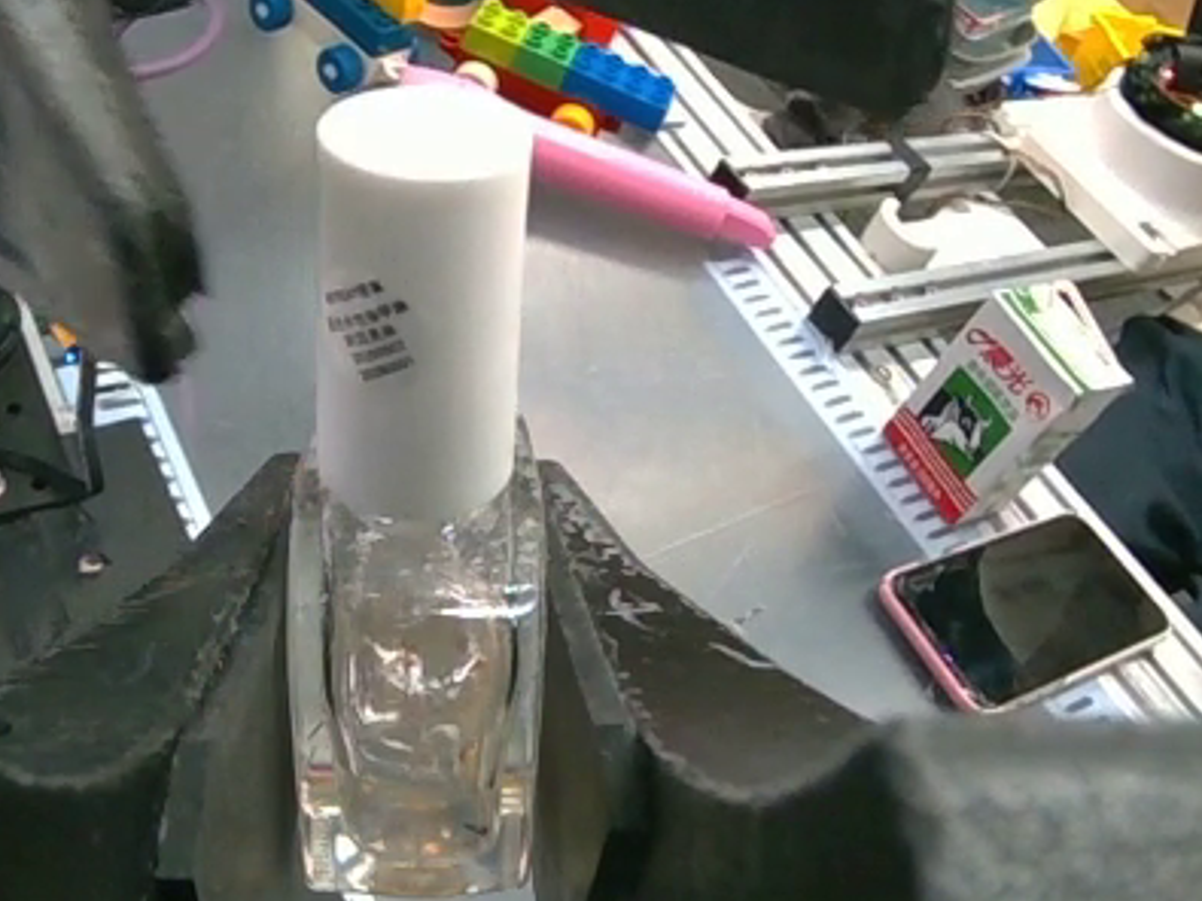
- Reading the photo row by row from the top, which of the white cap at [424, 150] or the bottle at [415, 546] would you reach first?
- the white cap
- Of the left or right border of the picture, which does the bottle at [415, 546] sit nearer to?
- left
